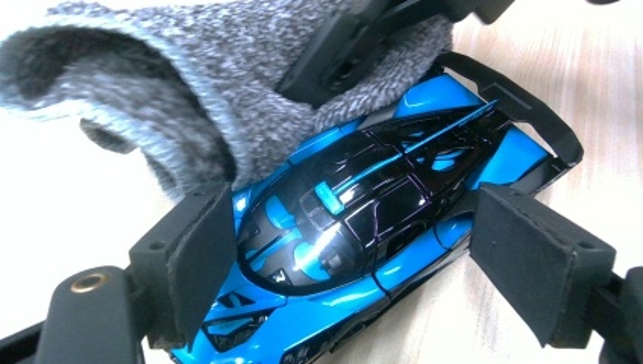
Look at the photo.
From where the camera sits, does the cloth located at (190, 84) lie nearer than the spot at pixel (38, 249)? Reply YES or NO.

YES

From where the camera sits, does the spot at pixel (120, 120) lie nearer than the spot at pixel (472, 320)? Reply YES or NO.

YES

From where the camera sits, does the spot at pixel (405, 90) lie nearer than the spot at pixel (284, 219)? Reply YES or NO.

NO

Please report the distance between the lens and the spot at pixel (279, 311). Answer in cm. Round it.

9 centimeters

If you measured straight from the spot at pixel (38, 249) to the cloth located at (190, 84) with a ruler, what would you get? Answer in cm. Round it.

10 centimeters

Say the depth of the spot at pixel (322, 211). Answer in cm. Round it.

10 centimeters

